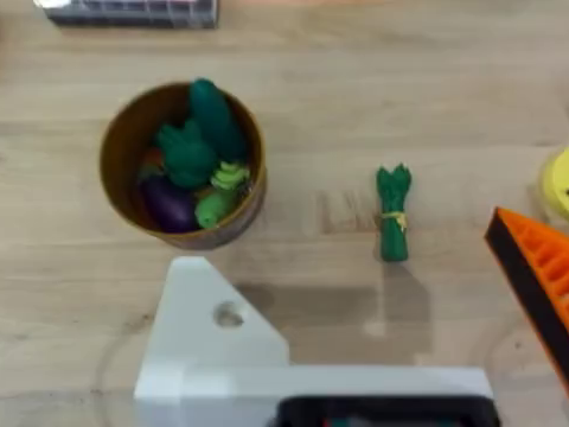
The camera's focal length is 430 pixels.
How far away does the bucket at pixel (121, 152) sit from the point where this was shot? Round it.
~39 cm
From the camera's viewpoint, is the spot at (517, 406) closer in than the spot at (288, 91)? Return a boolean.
true
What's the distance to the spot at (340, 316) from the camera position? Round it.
~42 cm
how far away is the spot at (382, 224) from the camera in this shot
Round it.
~43 cm
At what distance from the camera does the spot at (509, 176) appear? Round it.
~47 cm
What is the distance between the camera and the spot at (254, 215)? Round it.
~42 cm
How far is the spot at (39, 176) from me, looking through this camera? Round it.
~46 cm
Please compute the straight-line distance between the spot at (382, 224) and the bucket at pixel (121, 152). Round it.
~26 cm
